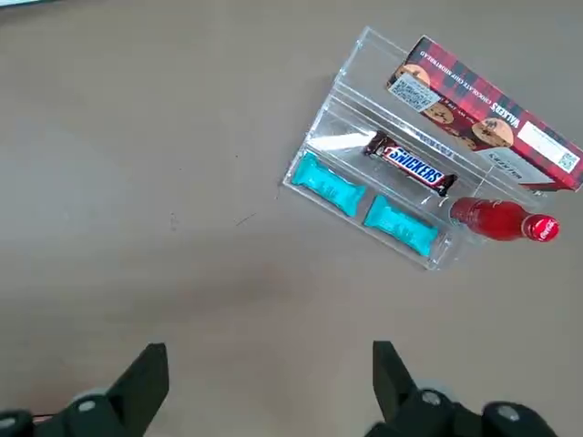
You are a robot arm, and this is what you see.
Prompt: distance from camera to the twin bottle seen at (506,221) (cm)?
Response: 41.7 centimeters

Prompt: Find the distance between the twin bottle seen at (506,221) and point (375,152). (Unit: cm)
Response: 20.0 centimeters

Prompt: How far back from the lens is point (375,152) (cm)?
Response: 53.0 centimeters

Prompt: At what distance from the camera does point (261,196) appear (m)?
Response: 0.629 meters

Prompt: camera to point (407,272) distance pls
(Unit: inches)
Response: 25.2 inches

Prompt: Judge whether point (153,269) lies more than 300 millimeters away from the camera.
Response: Yes

